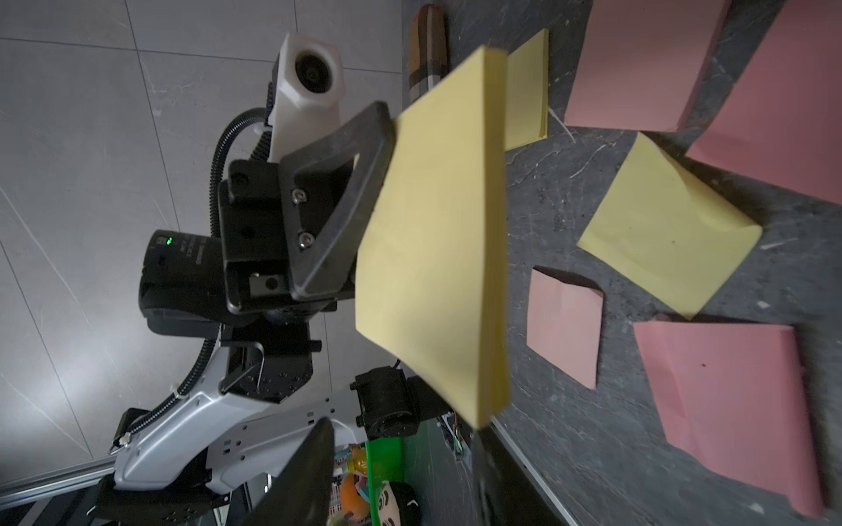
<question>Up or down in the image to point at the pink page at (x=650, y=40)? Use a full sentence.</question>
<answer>The gripper, to aim squarely at the pink page at (x=650, y=40), must move in the image up.</answer>
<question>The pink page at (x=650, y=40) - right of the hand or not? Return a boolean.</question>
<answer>true</answer>
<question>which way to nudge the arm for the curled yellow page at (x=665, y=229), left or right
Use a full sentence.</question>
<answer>The side of the gripper that the curled yellow page at (x=665, y=229) is on is the right.</answer>
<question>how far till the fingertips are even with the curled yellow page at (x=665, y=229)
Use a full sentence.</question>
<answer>Ignoring sideways offset, the curled yellow page at (x=665, y=229) is ahead of the fingertips along the tool axis by 4.0 in.</answer>
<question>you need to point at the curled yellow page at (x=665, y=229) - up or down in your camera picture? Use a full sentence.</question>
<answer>The gripper, to aim squarely at the curled yellow page at (x=665, y=229), must move in the image up.</answer>
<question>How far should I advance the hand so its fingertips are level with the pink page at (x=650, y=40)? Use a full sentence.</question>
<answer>Looking down the gripper's axis, the fingertips are behind the pink page at (x=650, y=40) by 5.7 in.</answer>
